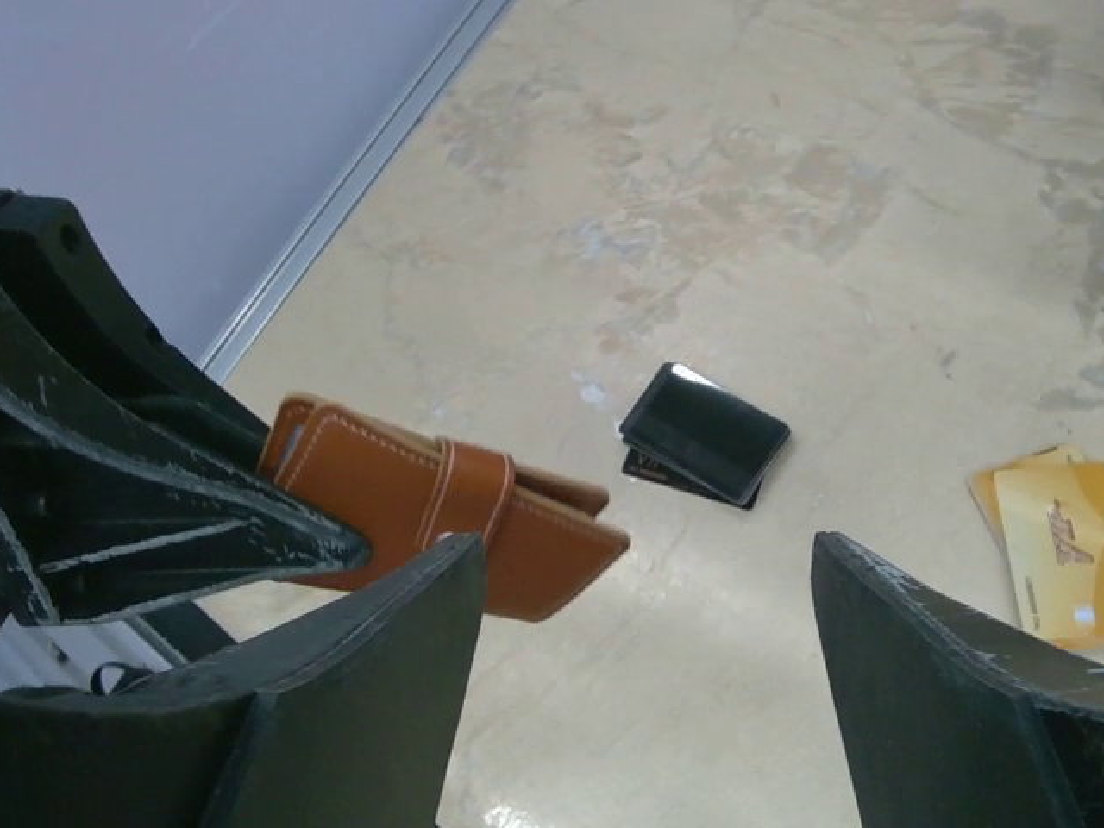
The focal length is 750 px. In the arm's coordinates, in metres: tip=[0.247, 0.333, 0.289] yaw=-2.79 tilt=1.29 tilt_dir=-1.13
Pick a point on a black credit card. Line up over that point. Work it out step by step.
Black credit card: pixel (642, 466)
Where the gripper would land: (798, 703)
Gap right in the picture ≈ -0.082 m
Gap up in the picture ≈ 0.138 m
Picture right, in the arm's axes = (cos(yaw), sin(yaw)) = (cos(-2.79), sin(-2.79)) = (-0.939, -0.344)
Picture up, in the arm's axes = (-sin(yaw), cos(yaw)) = (0.344, -0.939)
Move = gap right * picture right + gap up * picture up = -0.082 * (-0.939, -0.344) + 0.138 * (0.344, -0.939) = (0.124, -0.101) m
New position = tip + move = (0.247, 0.333) + (0.124, -0.101) = (0.371, 0.232) m
Length of the move = sqrt(0.124^2 + (-0.101)^2) = 0.160 m
Lined up to begin with (within 0.02 m)? 0.160 >= 0.02, so no
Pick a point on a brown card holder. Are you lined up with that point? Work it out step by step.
Brown card holder: pixel (413, 487)
Where the gripper would land: (798, 703)
Gap right in the picture ≈ -0.081 m
Gap up in the picture ≈ 0.037 m
Picture right, in the arm's axes = (cos(yaw), sin(yaw)) = (cos(-2.79), sin(-2.79)) = (-0.939, -0.344)
Picture up, in the arm's axes = (-sin(yaw), cos(yaw)) = (0.344, -0.939)
Move = gap right * picture right + gap up * picture up = -0.081 * (-0.939, -0.344) + 0.037 * (0.344, -0.939) = (0.089, -0.007) m
New position = tip + move = (0.247, 0.333) + (0.089, -0.007) = (0.336, 0.326) m
Length of the move = sqrt(0.089^2 + (-0.007)^2) = 0.089 m
Lined up (within 0.02 m)? 0.089 >= 0.02, so no
